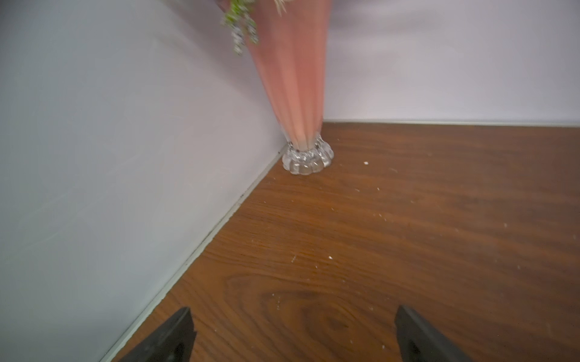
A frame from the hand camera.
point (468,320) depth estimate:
16.0 cm.
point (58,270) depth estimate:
17.7 cm.
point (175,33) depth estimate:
22.0 cm.
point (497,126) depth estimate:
32.9 cm.
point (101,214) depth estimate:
19.6 cm.
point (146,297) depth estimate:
24.6 cm.
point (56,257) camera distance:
17.5 cm.
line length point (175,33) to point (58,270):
24.2 cm.
